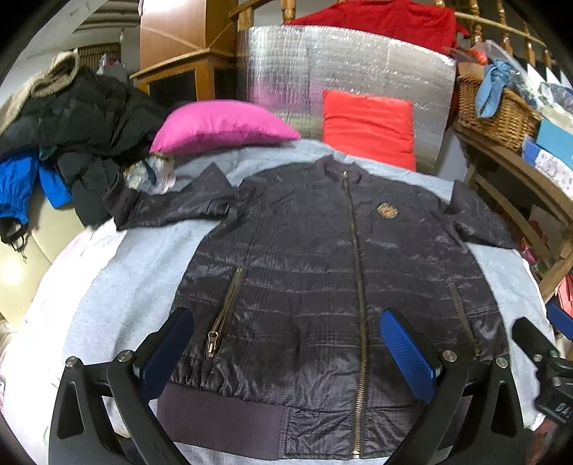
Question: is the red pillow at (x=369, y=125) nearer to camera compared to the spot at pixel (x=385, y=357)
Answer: Nope

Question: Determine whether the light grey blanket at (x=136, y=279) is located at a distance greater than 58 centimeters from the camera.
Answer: Nope

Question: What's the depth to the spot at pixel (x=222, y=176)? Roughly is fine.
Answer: 45 centimeters

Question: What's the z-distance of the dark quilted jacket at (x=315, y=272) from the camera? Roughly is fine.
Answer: 31 centimeters

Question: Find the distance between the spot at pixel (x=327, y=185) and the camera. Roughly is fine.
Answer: 49 centimeters

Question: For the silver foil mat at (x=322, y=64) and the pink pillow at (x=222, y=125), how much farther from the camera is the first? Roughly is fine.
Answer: 25 centimeters

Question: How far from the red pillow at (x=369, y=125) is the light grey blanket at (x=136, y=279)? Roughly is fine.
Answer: 89 centimeters

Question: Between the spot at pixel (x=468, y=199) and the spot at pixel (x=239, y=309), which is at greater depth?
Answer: The spot at pixel (x=468, y=199)

